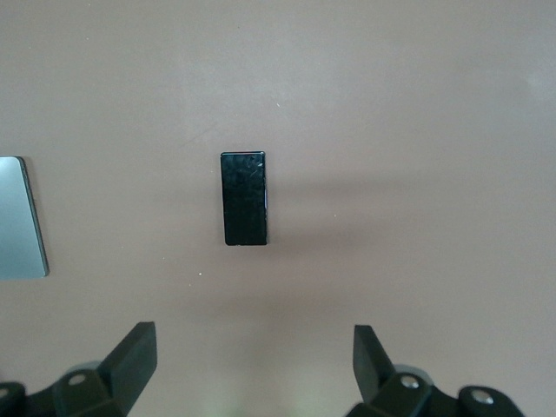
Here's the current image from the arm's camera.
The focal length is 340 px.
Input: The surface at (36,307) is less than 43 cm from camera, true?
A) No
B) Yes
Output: A) No
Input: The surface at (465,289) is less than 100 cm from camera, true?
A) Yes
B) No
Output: A) Yes
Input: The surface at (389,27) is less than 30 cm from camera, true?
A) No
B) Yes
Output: A) No
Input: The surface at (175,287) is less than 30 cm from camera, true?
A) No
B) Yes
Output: A) No
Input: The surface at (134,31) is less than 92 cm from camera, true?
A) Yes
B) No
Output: A) Yes
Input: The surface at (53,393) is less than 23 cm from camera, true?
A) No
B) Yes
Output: B) Yes
